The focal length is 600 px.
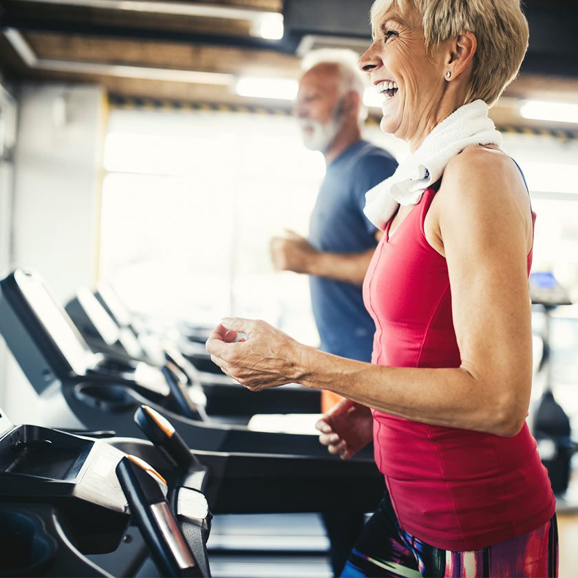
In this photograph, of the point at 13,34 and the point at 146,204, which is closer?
the point at 13,34

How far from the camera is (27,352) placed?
1855mm

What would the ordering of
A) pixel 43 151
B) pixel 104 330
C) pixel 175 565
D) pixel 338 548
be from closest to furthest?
1. pixel 175 565
2. pixel 338 548
3. pixel 104 330
4. pixel 43 151

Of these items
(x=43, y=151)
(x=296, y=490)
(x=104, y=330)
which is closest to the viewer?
(x=296, y=490)

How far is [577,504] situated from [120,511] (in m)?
3.85

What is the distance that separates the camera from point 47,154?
579 cm

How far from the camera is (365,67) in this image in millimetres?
1149

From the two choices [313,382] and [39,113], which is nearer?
[313,382]

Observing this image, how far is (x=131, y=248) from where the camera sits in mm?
6387

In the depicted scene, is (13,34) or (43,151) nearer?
(13,34)

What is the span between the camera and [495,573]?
0.95 m

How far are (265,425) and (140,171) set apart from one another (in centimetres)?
415

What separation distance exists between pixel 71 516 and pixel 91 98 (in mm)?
5626

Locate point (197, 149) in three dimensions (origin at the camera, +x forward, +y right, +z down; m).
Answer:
(6.24, -0.94, -1.44)

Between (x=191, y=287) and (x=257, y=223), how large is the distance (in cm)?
100

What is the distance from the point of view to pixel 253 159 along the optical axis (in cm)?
632

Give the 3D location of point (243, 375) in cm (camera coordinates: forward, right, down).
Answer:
(92, -7, 13)

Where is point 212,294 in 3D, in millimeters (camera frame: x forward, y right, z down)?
(6488, -824, 55)

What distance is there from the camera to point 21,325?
1.78 meters

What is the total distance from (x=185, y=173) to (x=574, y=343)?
4.54 m

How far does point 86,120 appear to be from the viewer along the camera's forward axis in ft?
19.2

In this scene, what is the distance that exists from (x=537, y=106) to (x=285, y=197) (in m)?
2.58

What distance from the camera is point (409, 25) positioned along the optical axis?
3.35ft
